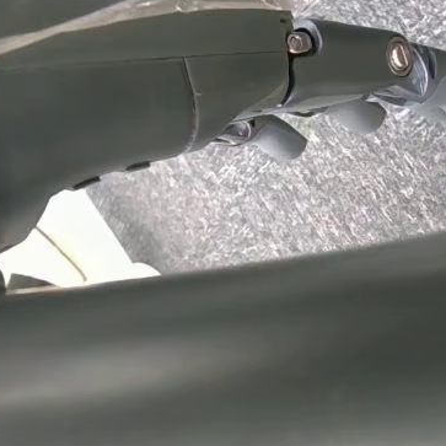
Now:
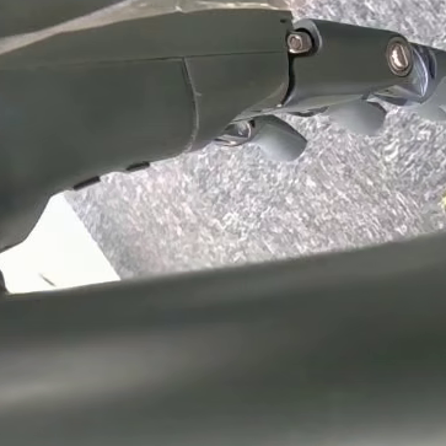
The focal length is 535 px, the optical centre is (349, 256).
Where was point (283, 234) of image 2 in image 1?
[280, 190]
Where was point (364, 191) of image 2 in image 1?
[370, 149]
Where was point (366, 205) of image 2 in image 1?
[372, 165]
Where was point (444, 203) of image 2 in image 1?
out of view
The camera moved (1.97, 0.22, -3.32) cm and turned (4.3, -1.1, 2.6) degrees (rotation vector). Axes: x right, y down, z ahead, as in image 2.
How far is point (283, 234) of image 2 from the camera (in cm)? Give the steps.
Match in image 1: (280, 190)
Lens distortion: small
Without the rotation = (280, 190) rotated by (-4.3, 1.1, -2.6) degrees = (289, 233)
Parallax in x = 289 - 283 = 6 px, too small to triangulate
Estimated depth ≈ 105.5 cm
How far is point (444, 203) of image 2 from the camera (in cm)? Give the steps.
Match in image 1: out of view, so can't triangulate
Estimated depth ≈ 81.9 cm
